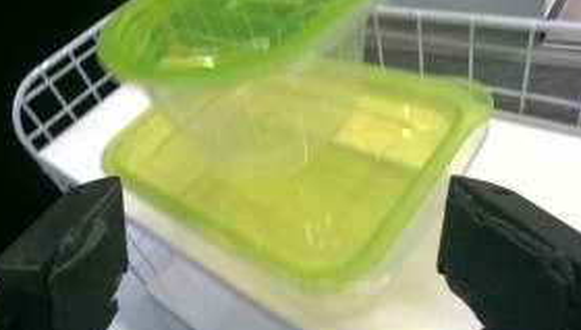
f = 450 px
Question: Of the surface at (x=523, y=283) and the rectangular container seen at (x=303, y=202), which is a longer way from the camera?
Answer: The rectangular container seen at (x=303, y=202), I'd say.

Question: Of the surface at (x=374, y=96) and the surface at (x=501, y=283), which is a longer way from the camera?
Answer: The surface at (x=374, y=96), I'd say.

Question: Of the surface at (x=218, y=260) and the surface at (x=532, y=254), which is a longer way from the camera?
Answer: The surface at (x=218, y=260), I'd say.

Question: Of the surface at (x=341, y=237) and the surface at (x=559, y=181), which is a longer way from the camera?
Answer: The surface at (x=559, y=181), I'd say.

